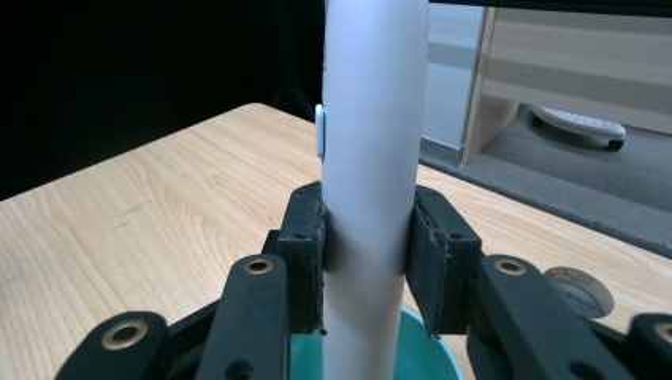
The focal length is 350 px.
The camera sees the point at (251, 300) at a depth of 0.060 m.
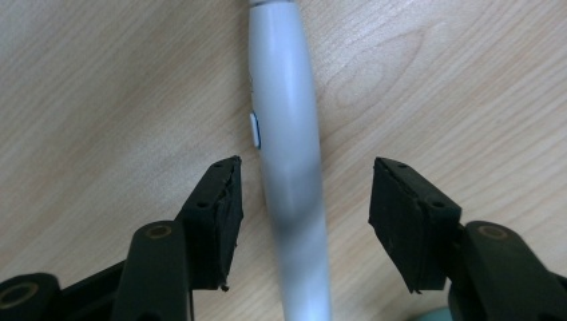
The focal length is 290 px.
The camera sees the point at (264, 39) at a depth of 0.098 m.
